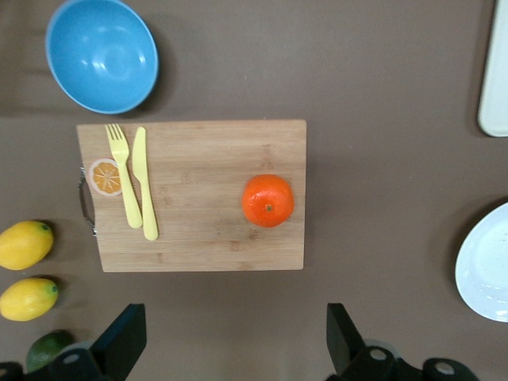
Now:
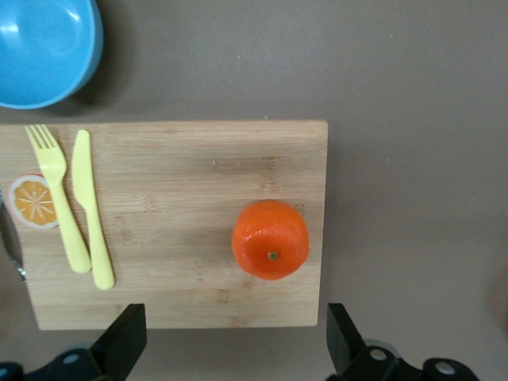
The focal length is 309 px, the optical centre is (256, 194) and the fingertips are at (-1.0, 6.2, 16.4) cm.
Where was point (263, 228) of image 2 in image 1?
[262, 190]
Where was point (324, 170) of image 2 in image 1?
[304, 153]
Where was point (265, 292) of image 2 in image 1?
[265, 243]
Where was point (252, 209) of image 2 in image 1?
[255, 179]
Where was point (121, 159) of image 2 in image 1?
[166, 147]
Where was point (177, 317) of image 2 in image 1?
[201, 262]
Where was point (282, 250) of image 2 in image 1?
[275, 205]
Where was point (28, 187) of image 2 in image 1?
[102, 167]
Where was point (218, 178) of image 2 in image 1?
[232, 159]
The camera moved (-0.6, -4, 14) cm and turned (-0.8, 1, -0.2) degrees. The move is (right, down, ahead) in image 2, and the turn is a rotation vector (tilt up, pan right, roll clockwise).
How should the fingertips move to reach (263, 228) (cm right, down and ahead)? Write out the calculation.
In image 1: (262, 190)
Lens distortion: small
Without the rotation = (262, 190) rotated by (0.8, -1, 0.2) degrees = (257, 186)
Disparity in y = 186 - 228 = -42 px
Pixels from centre = 186 - 194 = -8 px
Depth = (focal length * move down - pixels from centre * move ahead) / disparity = (309 * (-4) - (-8) * 14) / (-42) = (-1236 - (-112)) / (-42) = -1124 / (-42) = 26.8 cm
Right of the camera = (x - centre x) * depth / focal length = (263 - 256) * 26.8 / 309 = 0.6 cm
Down from the camera = (y - centre y) * depth / focal length = (228 - 194) * 26.8 / 309 = 2.9 cm
Offset = (right, down, depth) - fingertips = (0.6, 2.9, 26.8) - (-1.0, 6.2, 16.4) = (1.6, -3.3, 10.4) cm
Between the fingers? no
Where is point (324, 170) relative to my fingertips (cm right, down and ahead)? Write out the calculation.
In image 1: (304, 153)
Lens distortion: small
Without the rotation = (304, 153) rotated by (0.8, -1, 0.2) degrees = (299, 149)
Disparity in x = 299 - 324 = -25 px
Pixels from centre = 299 - 256 = 43 px
Depth = (focal length * move right - pixels from centre * move ahead) / disparity = (309 * (-0.6) - 43 * 14) / (-25) = (-185.4 - 602) / (-25) = -787.4 / (-25) = 31.5 cm
Right of the camera = (x - centre x) * depth / focal length = (324 - 256) * 31.5 / 309 = 6.9 cm
Down from the camera = (y - centre y) * depth / focal length = (170 - 194) * 31.5 / 309 = -2.4 cm
Offset = (right, down, depth) - fingertips = (6.9, -2.4, 31.5) - (-1.0, 6.2, 16.4) = (7.9, -8.6, 15.1) cm
Between the fingers? no
